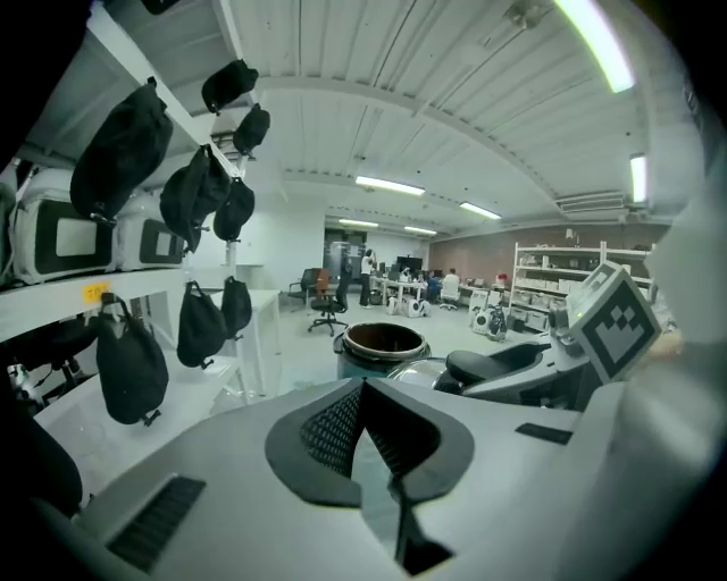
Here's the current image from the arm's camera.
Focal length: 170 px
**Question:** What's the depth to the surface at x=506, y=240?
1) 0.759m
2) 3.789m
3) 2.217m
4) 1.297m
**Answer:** 2)

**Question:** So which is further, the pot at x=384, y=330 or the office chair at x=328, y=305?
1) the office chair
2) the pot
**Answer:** 1)

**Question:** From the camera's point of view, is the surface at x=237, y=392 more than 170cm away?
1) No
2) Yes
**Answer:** 1)

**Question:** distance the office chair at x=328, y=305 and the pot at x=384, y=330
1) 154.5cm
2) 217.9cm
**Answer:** 2)

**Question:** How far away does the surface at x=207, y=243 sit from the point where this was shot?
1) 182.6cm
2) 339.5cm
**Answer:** 2)

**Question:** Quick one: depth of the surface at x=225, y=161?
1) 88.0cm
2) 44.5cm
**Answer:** 2)

